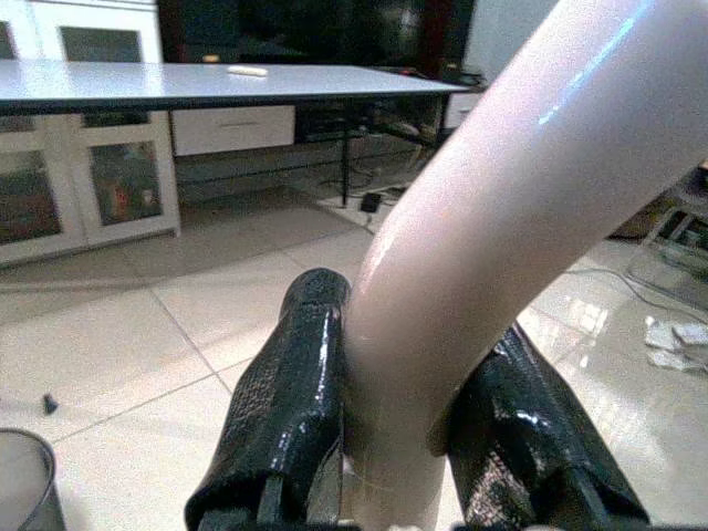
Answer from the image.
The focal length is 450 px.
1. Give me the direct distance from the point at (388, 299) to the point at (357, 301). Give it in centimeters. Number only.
0.6
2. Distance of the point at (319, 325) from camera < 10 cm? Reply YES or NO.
YES
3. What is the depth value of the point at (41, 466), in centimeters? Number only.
67.6
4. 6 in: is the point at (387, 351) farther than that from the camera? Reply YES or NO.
NO
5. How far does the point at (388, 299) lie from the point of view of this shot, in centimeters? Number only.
6.1
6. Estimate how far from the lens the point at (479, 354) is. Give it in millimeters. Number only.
63
